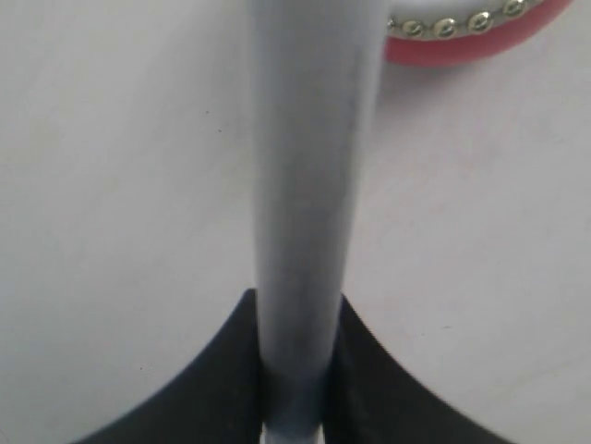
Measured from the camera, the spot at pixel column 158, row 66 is 0.34 m away.
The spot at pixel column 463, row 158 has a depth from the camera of 0.28 m.
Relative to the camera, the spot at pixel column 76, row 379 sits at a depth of 0.43 m.
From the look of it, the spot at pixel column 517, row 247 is 0.28 m from the camera.
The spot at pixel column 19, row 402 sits 0.46 m from the camera.
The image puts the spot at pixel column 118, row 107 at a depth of 0.35 m.
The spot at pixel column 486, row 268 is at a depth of 0.28 m.
